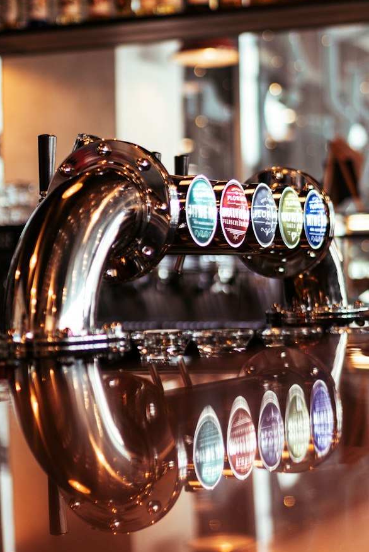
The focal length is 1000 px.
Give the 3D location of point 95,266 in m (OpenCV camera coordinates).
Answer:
(-0.08, -0.01, 0.86)

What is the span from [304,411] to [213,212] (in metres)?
0.41

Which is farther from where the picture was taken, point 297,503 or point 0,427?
point 0,427

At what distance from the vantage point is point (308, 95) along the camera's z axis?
7.23 metres

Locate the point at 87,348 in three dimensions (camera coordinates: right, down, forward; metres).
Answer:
(-0.09, 0.06, 0.89)

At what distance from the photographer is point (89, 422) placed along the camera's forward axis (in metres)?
0.56

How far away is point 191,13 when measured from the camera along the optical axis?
10.9ft

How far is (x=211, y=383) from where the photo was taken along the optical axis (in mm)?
749

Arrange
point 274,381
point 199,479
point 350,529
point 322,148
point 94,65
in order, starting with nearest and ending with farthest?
point 350,529
point 199,479
point 274,381
point 94,65
point 322,148

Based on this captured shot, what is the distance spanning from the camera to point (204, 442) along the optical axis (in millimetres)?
501

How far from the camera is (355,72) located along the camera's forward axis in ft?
24.1

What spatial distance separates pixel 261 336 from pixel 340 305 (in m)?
0.22

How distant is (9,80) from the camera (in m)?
4.44

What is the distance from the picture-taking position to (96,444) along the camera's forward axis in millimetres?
495

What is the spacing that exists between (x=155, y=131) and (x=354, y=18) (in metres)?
1.47

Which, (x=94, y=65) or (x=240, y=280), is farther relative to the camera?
(x=94, y=65)

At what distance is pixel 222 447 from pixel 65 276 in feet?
1.29

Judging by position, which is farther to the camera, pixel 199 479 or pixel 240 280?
pixel 240 280

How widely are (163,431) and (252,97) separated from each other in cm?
621

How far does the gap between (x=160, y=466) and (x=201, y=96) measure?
626 centimetres

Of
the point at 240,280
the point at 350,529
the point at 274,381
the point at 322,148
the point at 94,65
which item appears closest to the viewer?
the point at 350,529

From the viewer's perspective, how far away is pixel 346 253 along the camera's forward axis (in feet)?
10.1

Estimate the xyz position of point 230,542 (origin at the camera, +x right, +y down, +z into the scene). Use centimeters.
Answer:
(1, 9, 32)
